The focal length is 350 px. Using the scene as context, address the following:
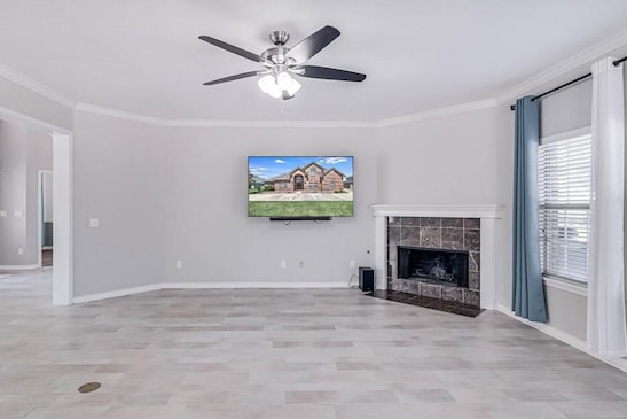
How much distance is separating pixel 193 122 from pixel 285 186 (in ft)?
6.07

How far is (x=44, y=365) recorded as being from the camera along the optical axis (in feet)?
9.47

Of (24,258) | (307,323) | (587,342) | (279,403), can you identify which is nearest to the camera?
(279,403)

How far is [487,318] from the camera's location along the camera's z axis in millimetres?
4385

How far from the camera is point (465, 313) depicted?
14.9 ft

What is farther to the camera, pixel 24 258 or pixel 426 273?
pixel 24 258

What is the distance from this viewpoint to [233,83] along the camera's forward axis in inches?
158

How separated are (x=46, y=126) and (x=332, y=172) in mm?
3876

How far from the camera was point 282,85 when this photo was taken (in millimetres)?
2764

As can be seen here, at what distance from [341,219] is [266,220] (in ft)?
4.01

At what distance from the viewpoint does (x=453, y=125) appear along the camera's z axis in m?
5.16

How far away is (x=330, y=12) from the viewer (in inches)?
104

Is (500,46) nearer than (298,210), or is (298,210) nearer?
(500,46)

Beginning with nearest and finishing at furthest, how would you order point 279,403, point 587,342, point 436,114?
point 279,403
point 587,342
point 436,114

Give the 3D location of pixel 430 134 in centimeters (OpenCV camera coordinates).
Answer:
(172, -110, 538)

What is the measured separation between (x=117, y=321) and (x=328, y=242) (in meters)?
3.22

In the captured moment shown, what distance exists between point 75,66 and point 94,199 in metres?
2.05

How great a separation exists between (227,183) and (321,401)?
3.99 m

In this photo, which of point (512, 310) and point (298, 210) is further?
point (298, 210)

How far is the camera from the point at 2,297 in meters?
5.01

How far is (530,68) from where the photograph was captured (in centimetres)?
378

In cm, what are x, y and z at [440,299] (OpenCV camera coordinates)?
(183, 129, 520)

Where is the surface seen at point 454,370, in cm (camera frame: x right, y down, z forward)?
(116, 133, 297)
